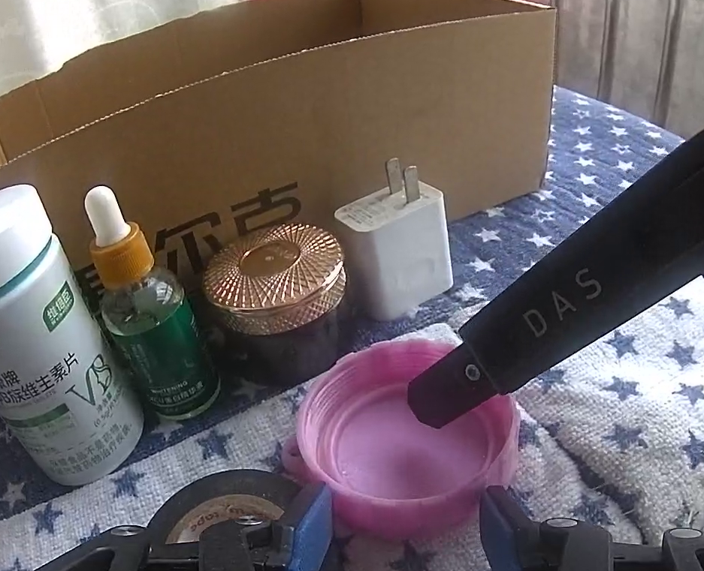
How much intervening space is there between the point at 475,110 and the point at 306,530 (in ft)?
0.716

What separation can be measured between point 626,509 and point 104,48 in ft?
1.320

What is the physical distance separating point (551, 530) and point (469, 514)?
6.4cm

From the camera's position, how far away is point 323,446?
17.4 cm

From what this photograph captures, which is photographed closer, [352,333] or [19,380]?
[19,380]

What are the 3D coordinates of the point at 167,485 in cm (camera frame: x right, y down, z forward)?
(-6.8, 7.0, 18.7)

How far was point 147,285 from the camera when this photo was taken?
7.44 inches

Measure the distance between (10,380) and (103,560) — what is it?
102 mm

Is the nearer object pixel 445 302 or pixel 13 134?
pixel 445 302

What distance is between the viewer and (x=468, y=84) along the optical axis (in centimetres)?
25.2

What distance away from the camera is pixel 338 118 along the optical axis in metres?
0.231

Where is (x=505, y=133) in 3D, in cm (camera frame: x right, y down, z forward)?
(7.8, -8.2, 28.1)

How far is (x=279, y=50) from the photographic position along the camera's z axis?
0.408 metres

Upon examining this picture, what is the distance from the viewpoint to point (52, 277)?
0.531 feet

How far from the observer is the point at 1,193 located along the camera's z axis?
166 mm

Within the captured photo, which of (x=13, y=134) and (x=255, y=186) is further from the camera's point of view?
(x=13, y=134)

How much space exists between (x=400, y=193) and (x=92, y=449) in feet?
0.521

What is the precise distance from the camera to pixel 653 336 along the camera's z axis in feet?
0.693

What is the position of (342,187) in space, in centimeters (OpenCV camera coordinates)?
(-0.4, -4.4, 25.2)

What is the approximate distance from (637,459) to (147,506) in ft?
0.561

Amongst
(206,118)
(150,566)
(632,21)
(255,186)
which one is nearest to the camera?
(150,566)

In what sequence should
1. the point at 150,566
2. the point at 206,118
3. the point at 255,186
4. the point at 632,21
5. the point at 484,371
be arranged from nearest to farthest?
the point at 150,566, the point at 484,371, the point at 206,118, the point at 255,186, the point at 632,21

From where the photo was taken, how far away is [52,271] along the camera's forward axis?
0.533 feet
